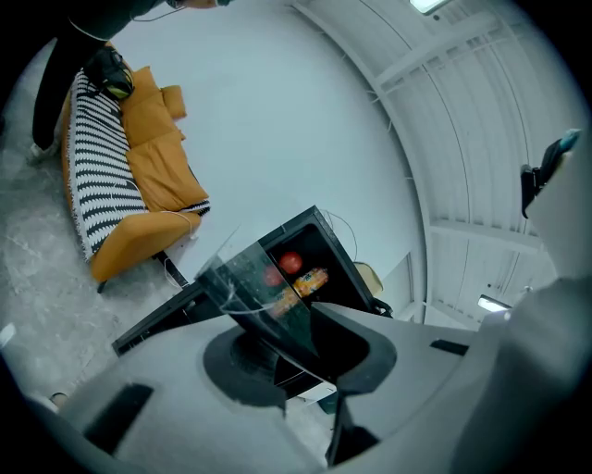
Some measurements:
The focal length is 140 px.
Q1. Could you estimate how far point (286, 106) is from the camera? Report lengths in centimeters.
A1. 88.9 centimeters.

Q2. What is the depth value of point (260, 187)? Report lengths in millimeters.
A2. 966 millimeters.

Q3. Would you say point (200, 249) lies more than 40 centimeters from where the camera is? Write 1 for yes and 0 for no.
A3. 1

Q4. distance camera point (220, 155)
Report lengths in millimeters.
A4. 837 millimeters.

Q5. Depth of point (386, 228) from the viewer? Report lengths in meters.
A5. 1.420 meters.

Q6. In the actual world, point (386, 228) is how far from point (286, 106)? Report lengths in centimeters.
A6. 155.6 centimeters.

